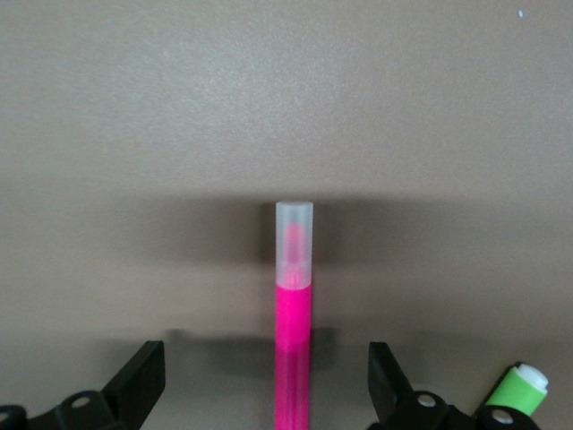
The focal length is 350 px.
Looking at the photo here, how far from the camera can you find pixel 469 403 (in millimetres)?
164

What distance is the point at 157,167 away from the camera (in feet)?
0.467

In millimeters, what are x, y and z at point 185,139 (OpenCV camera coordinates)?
(-42, -32, 141)

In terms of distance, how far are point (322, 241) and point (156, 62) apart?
0.323ft

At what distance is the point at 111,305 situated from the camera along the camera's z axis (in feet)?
0.500

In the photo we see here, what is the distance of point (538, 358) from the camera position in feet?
0.526

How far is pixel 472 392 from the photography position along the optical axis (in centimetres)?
16.3

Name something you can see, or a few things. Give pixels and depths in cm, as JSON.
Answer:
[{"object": "pink marker", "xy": [294, 305], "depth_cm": 14.6}]

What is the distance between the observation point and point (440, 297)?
155 mm

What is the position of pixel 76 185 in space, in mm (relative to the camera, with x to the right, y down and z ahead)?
(-88, -14, 143)

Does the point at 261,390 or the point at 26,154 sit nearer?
the point at 26,154

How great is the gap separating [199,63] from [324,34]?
0.165 ft

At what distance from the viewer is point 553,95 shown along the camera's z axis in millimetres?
141

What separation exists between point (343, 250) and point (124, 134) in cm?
10.3

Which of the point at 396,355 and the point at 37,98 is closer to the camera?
the point at 37,98

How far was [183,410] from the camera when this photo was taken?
16.2 cm

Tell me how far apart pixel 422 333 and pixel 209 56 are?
149mm
